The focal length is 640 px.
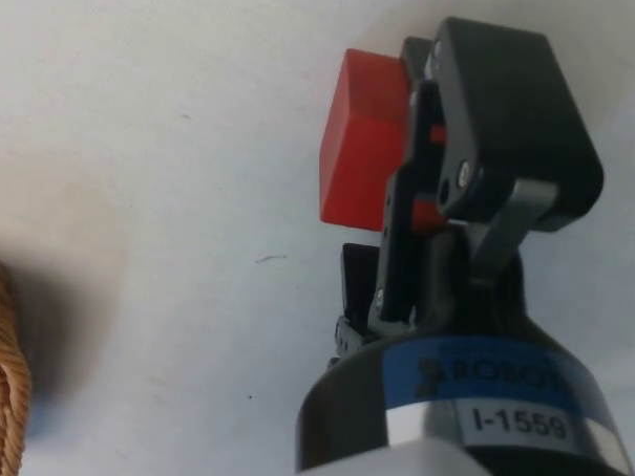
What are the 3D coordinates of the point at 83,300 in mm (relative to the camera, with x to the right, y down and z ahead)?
(-127, 34, 349)

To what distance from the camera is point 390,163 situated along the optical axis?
0.719 feet

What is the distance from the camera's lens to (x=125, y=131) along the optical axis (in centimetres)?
27.6

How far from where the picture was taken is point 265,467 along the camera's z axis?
472 mm

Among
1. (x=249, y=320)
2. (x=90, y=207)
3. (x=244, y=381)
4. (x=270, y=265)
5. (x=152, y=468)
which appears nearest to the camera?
(x=90, y=207)

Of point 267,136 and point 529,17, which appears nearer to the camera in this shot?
point 529,17

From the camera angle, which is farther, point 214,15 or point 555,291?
point 555,291

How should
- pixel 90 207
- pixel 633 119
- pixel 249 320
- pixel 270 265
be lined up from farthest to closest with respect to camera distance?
1. pixel 249 320
2. pixel 270 265
3. pixel 90 207
4. pixel 633 119

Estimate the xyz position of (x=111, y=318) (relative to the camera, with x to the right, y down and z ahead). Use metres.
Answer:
(-0.115, 0.045, 0.359)

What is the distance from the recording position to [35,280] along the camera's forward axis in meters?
0.34

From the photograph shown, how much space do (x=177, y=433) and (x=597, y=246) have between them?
0.970ft

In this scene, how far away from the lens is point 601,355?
1.245 feet

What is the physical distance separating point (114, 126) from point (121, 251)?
2.94 inches

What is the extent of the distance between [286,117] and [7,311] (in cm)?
17.0

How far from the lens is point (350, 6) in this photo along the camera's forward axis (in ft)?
0.78

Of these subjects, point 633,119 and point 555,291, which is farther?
point 555,291

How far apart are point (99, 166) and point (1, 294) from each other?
0.09 metres

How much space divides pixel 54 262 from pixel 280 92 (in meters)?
0.15

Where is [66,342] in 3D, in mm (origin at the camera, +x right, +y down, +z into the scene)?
(-146, 61, 373)

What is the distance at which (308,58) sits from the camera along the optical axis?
0.25 meters

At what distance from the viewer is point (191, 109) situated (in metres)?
0.27

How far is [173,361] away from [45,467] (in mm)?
171

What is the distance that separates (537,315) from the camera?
355 millimetres
